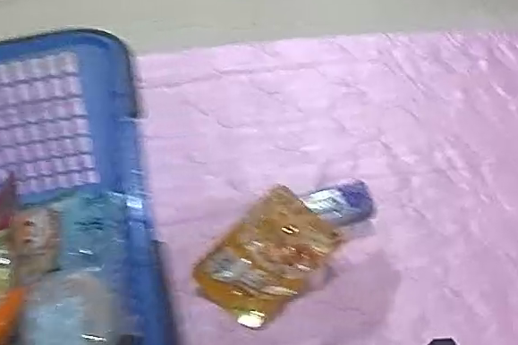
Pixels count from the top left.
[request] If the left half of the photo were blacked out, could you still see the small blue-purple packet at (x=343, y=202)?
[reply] Yes.
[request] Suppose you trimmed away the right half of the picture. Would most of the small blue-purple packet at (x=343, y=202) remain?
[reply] No.
